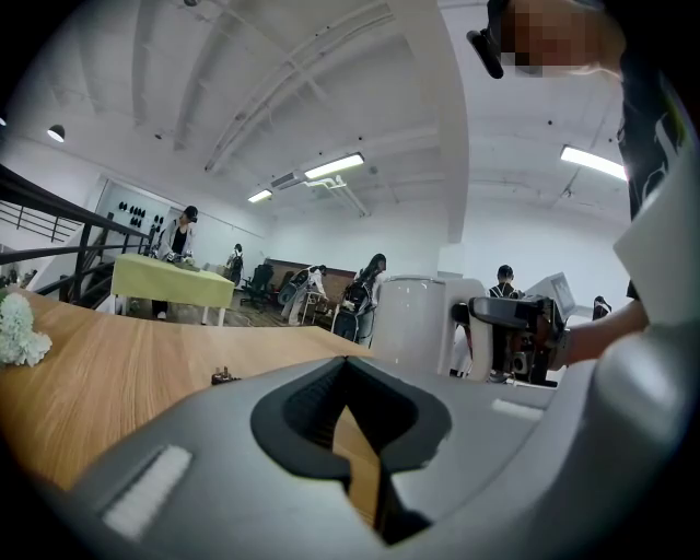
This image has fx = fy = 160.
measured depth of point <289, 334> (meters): 0.71
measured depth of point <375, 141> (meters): 2.32
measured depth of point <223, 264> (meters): 4.78
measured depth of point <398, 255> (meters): 3.43
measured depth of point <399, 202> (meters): 3.58
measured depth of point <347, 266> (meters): 4.04
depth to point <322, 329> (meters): 0.90
